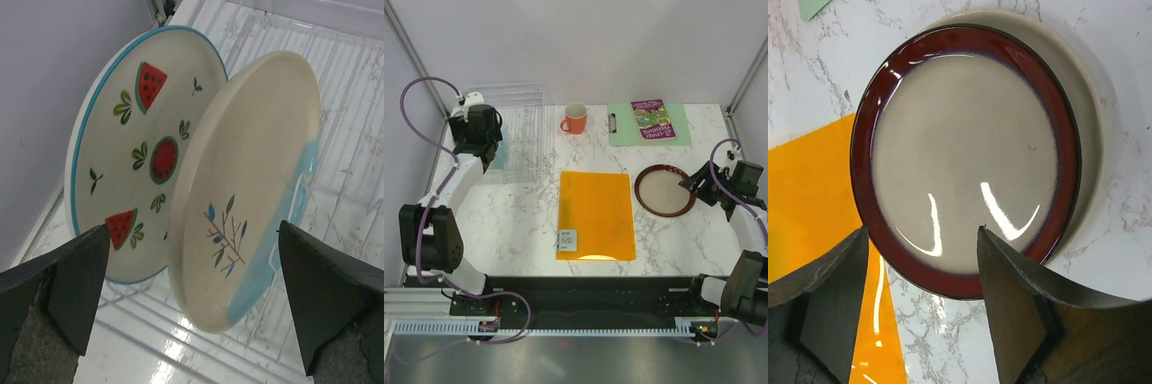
Q1. Work out how far the gripper fingertips are from the cream plate near (1089, 104). Measure in mm. Roughly is fine.
A1. Distance is 137 mm.

